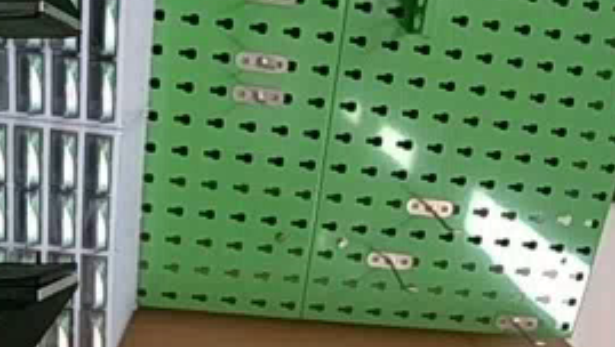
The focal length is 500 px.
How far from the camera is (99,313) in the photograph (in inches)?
26.58

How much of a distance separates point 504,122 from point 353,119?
0.255 metres

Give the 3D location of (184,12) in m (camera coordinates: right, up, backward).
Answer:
(-0.182, 0.238, -0.712)

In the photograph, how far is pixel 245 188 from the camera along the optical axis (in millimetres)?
815

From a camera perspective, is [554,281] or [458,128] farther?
[554,281]

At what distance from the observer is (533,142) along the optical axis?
0.809 metres

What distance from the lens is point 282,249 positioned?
2.731 feet

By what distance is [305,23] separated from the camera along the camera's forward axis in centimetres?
73.0

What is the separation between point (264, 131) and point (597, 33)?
0.541 meters

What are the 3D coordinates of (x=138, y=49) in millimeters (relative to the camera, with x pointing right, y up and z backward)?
(-226, 167, -644)

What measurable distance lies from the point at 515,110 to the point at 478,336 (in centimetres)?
42.8

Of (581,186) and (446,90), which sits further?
(581,186)

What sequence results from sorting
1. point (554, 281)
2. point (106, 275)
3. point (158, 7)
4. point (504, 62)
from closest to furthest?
point (106, 275), point (158, 7), point (504, 62), point (554, 281)

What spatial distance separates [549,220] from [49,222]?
77.9 centimetres

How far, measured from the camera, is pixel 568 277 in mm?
887

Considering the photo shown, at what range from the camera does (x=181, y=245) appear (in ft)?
2.680

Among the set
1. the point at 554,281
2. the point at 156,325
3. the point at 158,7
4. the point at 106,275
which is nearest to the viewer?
the point at 106,275

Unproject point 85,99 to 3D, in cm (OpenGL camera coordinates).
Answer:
(-27.0, 9.1, -58.8)

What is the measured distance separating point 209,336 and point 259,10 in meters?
0.528

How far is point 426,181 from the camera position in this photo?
817 millimetres

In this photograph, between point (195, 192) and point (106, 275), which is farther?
point (195, 192)

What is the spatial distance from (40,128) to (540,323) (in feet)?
2.878

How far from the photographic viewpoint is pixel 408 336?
2.941 feet
